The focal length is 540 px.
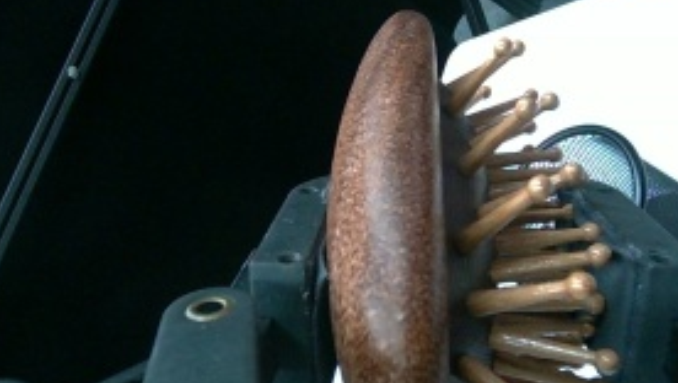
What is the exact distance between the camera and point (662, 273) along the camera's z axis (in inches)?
2.66

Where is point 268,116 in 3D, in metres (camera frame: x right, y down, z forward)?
(-0.166, -0.184, 1.335)

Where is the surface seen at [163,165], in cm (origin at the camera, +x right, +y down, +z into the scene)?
(-37.6, -5.7, 121.4)

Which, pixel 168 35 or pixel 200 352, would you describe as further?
pixel 168 35

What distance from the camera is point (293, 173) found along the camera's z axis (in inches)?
54.02

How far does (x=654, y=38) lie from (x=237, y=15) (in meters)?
1.059

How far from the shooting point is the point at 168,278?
1.233 m

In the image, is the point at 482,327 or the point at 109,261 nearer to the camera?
the point at 482,327

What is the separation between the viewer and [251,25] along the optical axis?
4.262 ft

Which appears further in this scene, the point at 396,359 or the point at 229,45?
the point at 229,45

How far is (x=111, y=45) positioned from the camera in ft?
3.748

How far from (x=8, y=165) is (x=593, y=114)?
1.050m

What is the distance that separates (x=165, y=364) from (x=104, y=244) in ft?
3.925

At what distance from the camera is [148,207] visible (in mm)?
1205

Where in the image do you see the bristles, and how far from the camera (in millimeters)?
(514,259), 86 millimeters

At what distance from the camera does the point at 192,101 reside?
1.240 metres

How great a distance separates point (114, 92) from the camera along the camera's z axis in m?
1.151

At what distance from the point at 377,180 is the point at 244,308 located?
2.4cm
